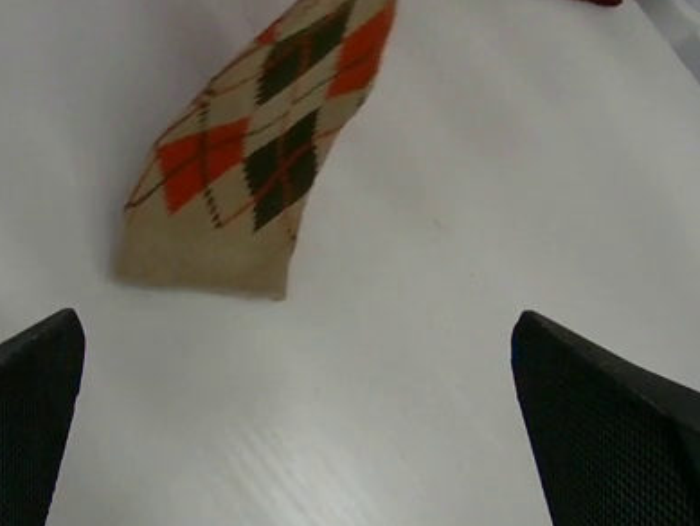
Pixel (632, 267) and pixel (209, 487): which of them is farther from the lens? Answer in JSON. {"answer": "pixel (632, 267)"}
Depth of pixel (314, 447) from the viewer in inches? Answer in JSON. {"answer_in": 10.8}
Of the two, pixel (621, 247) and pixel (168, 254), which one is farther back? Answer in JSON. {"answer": "pixel (621, 247)"}
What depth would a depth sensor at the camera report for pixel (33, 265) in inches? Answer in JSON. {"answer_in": 9.8}
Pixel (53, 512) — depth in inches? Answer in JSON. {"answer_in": 9.0}
